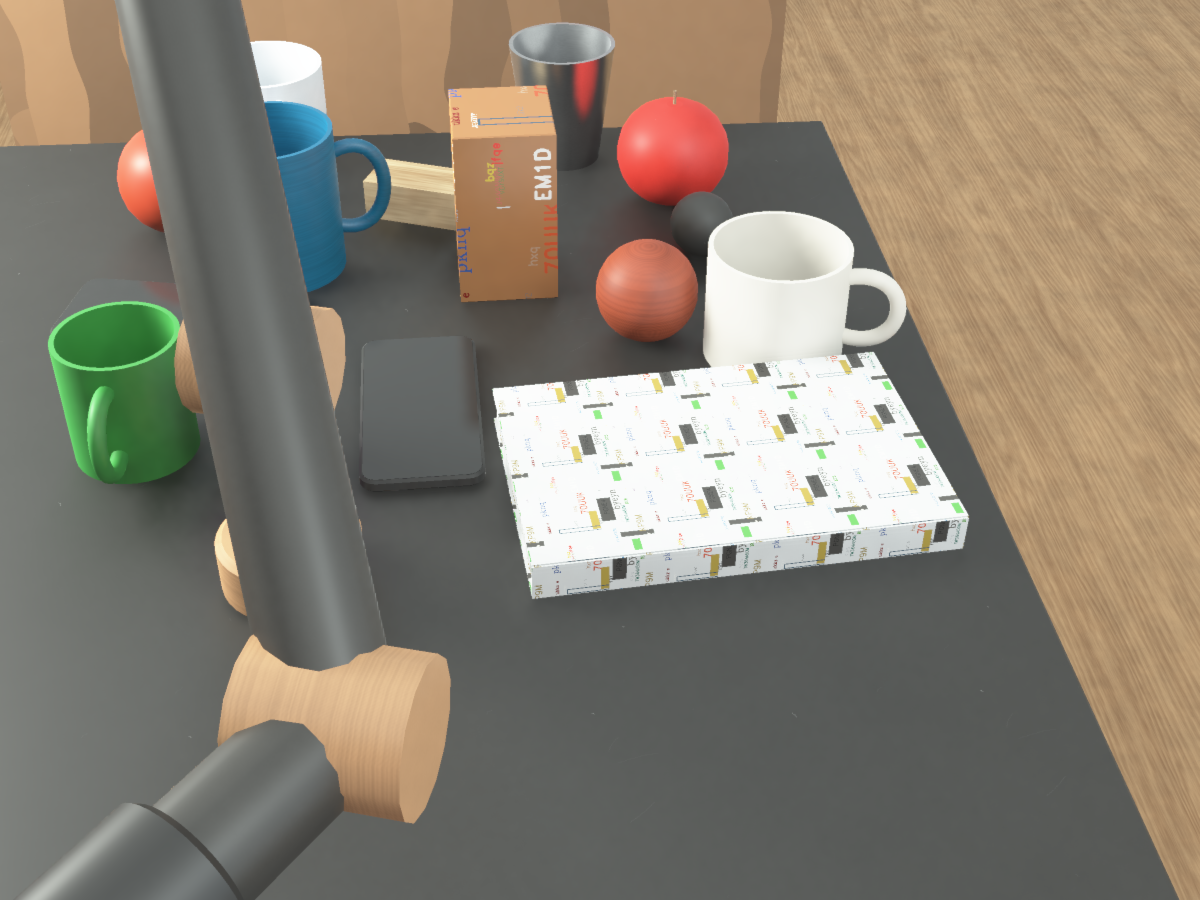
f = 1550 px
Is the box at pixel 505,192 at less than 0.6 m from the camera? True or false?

false

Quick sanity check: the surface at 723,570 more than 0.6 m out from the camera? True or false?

true

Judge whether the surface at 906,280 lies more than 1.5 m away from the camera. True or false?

true

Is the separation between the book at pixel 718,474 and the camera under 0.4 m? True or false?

false

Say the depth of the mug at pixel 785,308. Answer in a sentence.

The camera is 0.945 m from the mug at pixel 785,308.

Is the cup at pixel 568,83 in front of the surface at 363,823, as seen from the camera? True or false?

false

